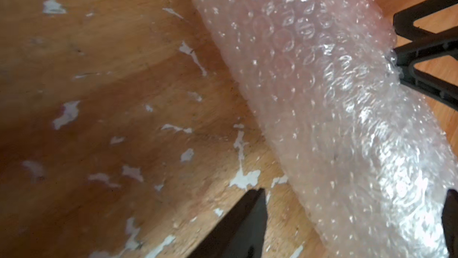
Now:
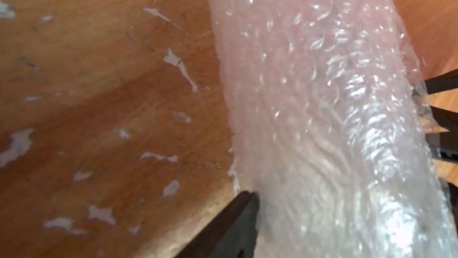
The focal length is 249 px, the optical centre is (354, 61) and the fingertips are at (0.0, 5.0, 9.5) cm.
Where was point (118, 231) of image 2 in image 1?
[146, 187]
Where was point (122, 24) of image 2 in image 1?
[146, 20]
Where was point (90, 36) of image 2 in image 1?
[122, 29]
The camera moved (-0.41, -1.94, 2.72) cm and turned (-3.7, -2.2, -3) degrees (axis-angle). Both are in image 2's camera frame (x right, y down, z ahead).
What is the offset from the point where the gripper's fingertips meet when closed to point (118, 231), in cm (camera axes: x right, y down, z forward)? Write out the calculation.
Match in image 1: (146, 187)
Lens distortion: small
Without the rotation = (146, 187) rotated by (3.7, 2.2, 3) degrees = (162, 154)
Parallax in y = 154 − 231 = -77 px
Pixels from centre = 154 − 61 = 93 px
Depth = (focal length × move down − pixels from centre × move ahead) / parallax = (249 × (-1.94) − 93 × 2.72) / (-77) = (-483.06 − 252.96) / (-77) = -736.02 / (-77) = 9.6 cm
Right of the camera ≈ -9.1 cm
Down from the camera ≈ 6.1 cm
Offset = (right, down, depth) − fingertips = (-9.1, 6.1, 9.6) − (0.0, 5.0, 9.5) = (-9.1, 1.1, 0.1) cm
If I closed now, would that point be between the fingertips? no
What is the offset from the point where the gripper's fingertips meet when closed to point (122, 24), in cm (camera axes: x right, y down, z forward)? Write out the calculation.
Match in image 1: (146, 20)
Lens distortion: small
Without the rotation = (146, 20) rotated by (3.7, 2.2, 3) degrees = (162, -6)
Parallax in x = 162 − 122 = 40 px
Pixels from centre = 162 − 354 = -192 px
Depth = (focal length × move right − pixels from centre × move ahead) / parallax = (249 × (-0.41) − (-192) × 2.72) / 40 = (-102.09 − (-522.24)) / 40 = 420.15 / 40 = 10.5 cm
Right of the camera = (x − centre x) × depth / focal length = (122 − 354) × 10.5 / 249 = -9.8 cm
Down from the camera = (y − centre y) × depth / focal length = (24 − 61) × 10.5 / 249 = -1.6 cm
Offset = (right, down, depth) − fingertips = (-9.8, -1.6, 10.5) − (0.0, 5.0, 9.5) = (-9.8, -6.6, 1.0) cm
If I closed now, would that point be between the fingertips? no
